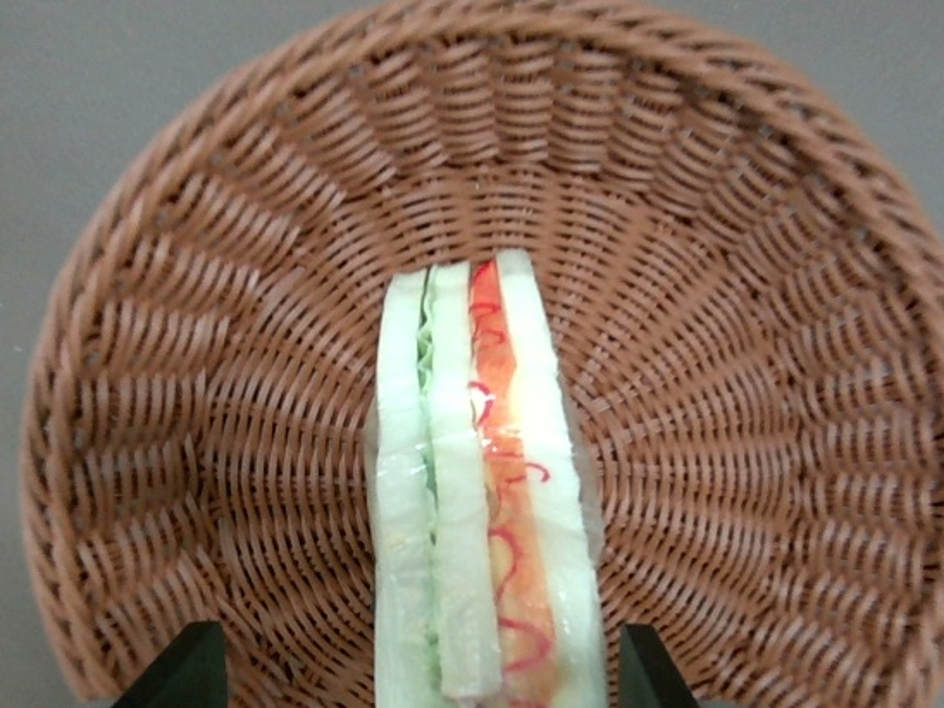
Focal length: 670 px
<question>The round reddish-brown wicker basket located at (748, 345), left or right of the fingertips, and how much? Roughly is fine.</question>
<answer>My estimate is 11 centimetres to the right.</answer>
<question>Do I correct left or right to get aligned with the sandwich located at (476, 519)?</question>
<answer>Confirmed: right.</answer>
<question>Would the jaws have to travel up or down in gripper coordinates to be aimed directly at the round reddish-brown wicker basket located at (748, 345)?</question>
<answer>The gripper should go up.</answer>
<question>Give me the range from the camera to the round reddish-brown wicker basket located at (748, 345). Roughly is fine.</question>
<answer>Roughly 24 centimetres from the viewpoint.</answer>
